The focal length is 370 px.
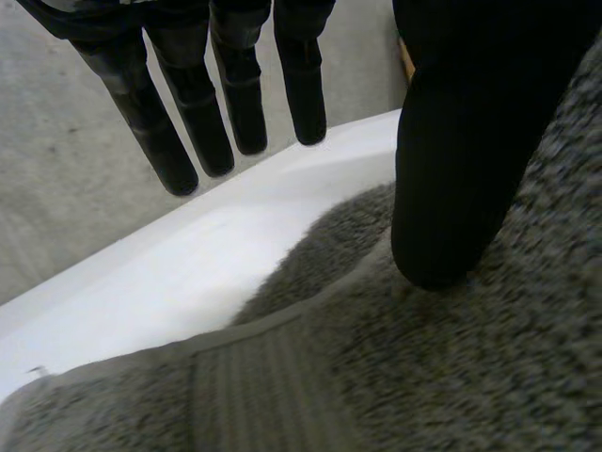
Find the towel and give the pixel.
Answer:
(423, 377)

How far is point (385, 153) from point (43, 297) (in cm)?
41.8

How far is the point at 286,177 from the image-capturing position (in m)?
0.518

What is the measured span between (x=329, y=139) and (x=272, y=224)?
1.329 feet

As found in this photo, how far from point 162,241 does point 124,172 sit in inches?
7.58

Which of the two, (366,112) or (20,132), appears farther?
(366,112)

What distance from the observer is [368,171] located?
0.376 m

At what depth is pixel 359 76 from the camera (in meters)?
1.070

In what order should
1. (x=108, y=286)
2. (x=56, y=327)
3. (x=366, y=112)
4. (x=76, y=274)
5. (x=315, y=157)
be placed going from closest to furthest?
(x=56, y=327) < (x=108, y=286) < (x=76, y=274) < (x=315, y=157) < (x=366, y=112)

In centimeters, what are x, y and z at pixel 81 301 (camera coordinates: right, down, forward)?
(-20.7, 6.8, 34.4)

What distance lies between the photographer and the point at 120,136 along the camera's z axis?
0.565 metres

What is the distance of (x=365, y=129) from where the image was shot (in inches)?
25.25

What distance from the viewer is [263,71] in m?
0.788

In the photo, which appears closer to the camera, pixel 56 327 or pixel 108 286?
pixel 56 327

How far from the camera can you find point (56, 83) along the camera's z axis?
0.504 metres

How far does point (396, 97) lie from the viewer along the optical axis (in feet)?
4.053

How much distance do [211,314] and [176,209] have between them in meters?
0.440

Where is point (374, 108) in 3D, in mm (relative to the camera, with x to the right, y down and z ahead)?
(223, -369, 1129)
